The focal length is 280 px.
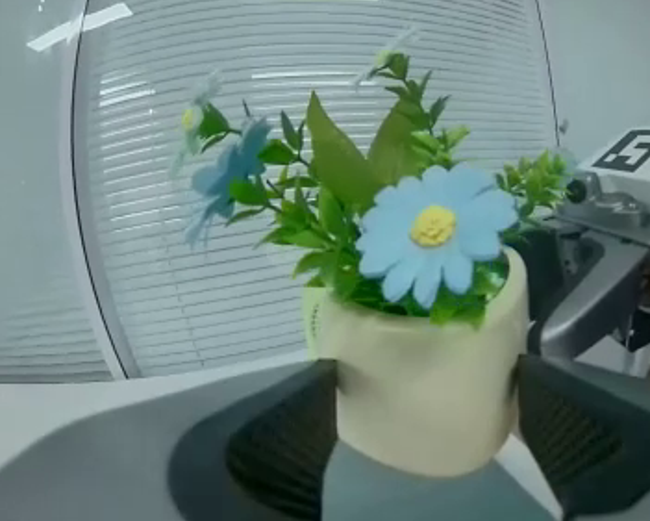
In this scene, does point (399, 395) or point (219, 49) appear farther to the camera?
point (219, 49)

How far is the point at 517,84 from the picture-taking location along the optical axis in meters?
0.471

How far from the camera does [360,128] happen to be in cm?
49.4

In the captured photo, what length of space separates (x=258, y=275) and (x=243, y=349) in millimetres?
160

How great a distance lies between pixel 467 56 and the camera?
458 mm

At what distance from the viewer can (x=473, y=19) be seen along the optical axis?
0.436m

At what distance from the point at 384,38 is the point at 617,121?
82.1cm

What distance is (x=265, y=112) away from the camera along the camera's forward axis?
0.485 metres

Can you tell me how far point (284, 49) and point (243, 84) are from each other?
9.9 centimetres

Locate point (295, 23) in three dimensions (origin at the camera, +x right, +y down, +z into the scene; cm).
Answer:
(-9.1, -43.9, 44.4)

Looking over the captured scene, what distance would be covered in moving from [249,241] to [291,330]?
19.5cm

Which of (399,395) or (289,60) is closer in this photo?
(399,395)

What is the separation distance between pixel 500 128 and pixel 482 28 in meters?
0.254

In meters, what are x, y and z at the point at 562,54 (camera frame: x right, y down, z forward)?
(0.598, -0.574, 0.446)

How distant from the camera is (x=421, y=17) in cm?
43.9

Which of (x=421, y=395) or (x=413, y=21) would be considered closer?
(x=421, y=395)

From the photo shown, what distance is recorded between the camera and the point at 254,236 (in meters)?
0.536

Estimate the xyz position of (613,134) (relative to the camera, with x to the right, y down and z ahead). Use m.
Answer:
(0.877, -0.400, 0.502)

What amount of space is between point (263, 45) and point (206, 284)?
0.450 meters

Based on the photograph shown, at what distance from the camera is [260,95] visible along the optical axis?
1.567 feet

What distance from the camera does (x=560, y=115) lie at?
480 millimetres
